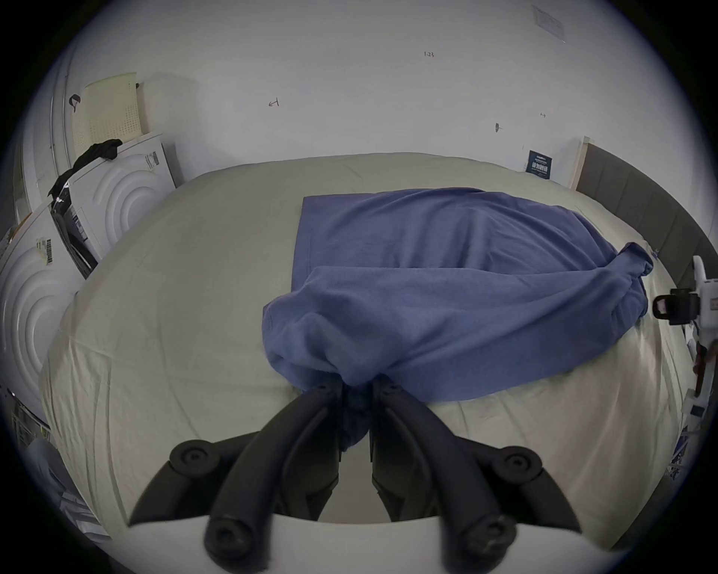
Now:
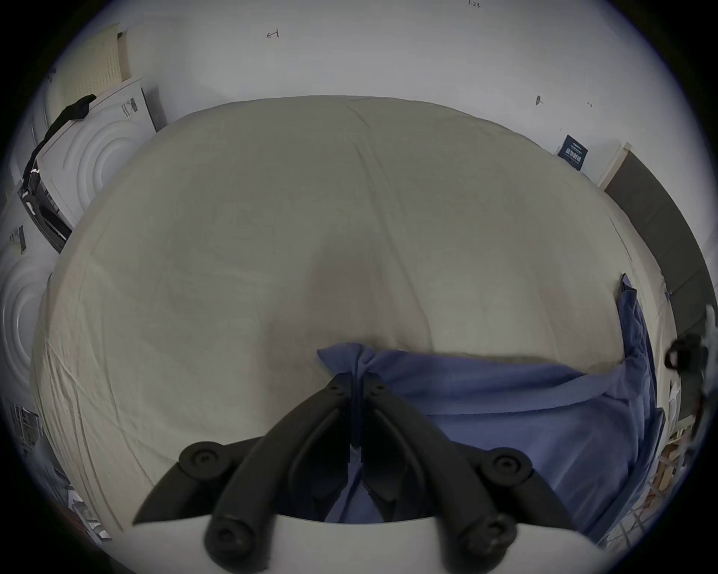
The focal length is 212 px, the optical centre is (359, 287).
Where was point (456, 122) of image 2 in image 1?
[430, 164]
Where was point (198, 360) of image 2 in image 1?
[260, 313]
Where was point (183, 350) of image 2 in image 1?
[246, 310]
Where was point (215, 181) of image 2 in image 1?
[255, 217]
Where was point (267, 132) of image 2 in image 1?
[286, 185]
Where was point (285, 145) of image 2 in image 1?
[304, 193]
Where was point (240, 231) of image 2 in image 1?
[285, 242]
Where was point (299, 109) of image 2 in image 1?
[306, 168]
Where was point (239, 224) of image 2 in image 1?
[283, 238]
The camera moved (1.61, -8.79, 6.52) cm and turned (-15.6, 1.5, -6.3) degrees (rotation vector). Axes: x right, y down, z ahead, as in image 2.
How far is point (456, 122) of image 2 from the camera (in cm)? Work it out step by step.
Same point in image 1: (430, 164)
Lens distortion: too large to triangulate
Estimated depth ~ 38.6 cm
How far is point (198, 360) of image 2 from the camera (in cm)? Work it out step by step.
Same point in image 1: (260, 313)
Lens distortion: too large to triangulate
Estimated depth ~ 11.5 cm
